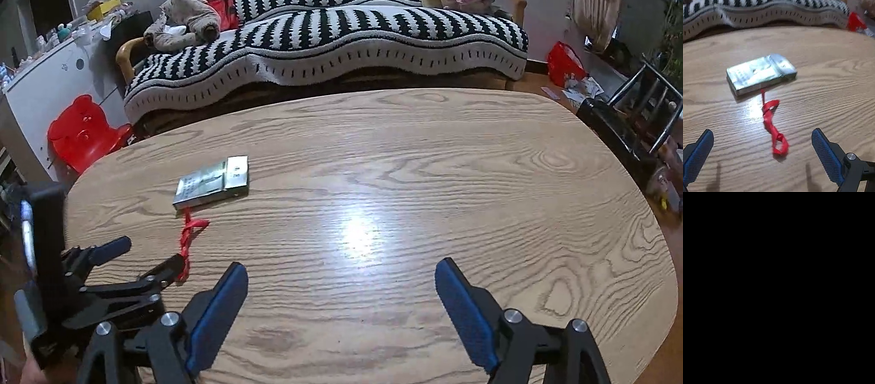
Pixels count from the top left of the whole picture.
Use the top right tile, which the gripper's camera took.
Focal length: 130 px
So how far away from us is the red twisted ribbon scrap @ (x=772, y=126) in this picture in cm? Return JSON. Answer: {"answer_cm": 15.3}
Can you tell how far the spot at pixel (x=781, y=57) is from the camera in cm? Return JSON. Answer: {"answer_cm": 22.6}
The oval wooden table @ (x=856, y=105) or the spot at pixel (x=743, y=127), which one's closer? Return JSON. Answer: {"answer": "spot at pixel (x=743, y=127)"}
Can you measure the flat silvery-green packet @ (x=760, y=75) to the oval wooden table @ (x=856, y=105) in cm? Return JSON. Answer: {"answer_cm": 16.8}
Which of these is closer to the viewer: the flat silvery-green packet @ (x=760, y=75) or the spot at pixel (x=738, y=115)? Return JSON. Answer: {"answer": "spot at pixel (x=738, y=115)"}
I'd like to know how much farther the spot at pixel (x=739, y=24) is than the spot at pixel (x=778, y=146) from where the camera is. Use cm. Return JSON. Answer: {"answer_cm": 50.3}
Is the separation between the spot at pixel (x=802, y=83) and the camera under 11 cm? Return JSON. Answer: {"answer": false}
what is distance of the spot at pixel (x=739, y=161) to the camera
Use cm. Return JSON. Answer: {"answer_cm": 12.7}
